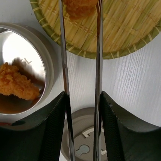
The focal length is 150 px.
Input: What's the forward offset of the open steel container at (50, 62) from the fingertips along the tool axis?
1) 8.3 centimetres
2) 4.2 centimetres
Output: 2) 4.2 centimetres
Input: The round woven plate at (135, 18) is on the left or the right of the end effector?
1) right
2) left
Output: 1) right
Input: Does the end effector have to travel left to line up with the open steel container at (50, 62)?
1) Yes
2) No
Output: 1) Yes
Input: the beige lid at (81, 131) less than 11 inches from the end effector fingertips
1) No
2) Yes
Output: 2) Yes
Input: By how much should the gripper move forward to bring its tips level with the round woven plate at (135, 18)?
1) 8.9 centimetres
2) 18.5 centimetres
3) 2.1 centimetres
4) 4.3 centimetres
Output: 1) 8.9 centimetres
